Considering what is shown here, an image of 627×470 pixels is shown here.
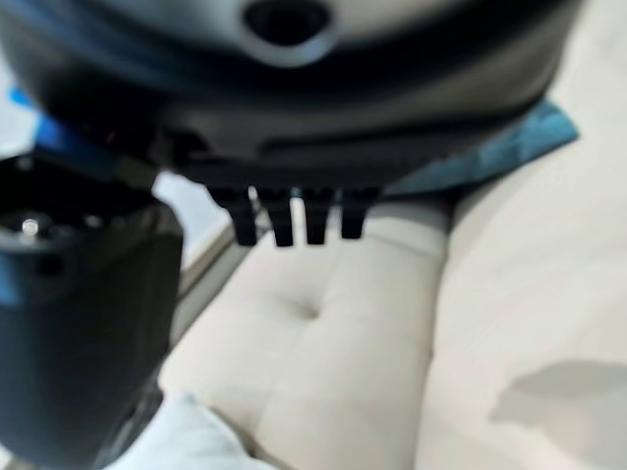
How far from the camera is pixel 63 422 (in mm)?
71

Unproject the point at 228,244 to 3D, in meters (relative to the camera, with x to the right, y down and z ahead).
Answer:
(-0.222, 0.026, 0.769)

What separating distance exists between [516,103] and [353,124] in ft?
0.118

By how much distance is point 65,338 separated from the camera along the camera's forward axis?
0.207 feet

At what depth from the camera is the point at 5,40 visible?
1.82 inches

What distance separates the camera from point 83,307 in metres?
0.063

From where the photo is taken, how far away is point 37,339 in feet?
0.200

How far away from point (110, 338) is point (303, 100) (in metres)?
0.070

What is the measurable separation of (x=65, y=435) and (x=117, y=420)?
13mm

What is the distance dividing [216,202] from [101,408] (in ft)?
0.209

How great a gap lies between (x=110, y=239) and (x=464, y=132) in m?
0.077

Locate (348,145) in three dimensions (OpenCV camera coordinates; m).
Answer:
(0.007, -0.019, 0.063)

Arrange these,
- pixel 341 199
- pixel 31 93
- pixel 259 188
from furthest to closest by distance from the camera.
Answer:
pixel 341 199 > pixel 259 188 > pixel 31 93

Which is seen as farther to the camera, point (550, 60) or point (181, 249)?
point (181, 249)

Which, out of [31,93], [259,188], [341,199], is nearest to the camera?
[31,93]

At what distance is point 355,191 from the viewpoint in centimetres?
9.4

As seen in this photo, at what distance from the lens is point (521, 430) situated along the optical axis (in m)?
0.179

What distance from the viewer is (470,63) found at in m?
0.050

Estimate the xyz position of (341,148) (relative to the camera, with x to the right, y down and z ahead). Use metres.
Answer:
(0.006, -0.019, 0.064)

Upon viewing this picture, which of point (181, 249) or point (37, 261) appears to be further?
point (181, 249)

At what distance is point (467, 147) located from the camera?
2.52 inches

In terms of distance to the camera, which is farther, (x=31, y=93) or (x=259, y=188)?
(x=259, y=188)

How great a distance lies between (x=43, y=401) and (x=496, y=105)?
0.119 m
